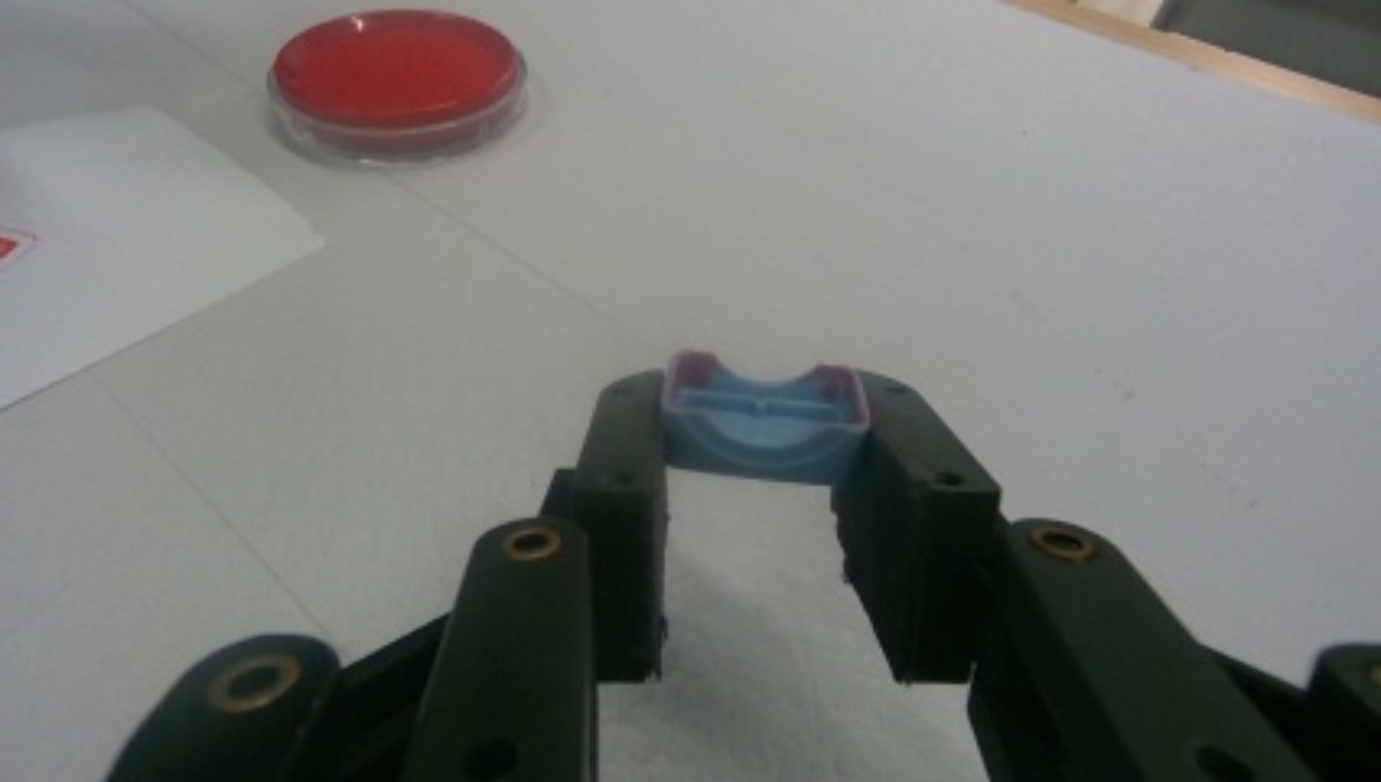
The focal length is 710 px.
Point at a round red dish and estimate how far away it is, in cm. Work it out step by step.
Position in the image: (395, 83)
Edges: (271, 84), (522, 84)
Span in pixels = 522 − 271 = 251 px
Actual span ≈ 7.5 cm
Depth = focal length × actual span / span in pixels = 710 × 7.5 / 251 = 21.2 cm
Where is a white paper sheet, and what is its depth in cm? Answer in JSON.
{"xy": [161, 229], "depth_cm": 18.7}
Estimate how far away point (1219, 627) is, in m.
0.137
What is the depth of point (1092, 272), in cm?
20.8
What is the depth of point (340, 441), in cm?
14.9
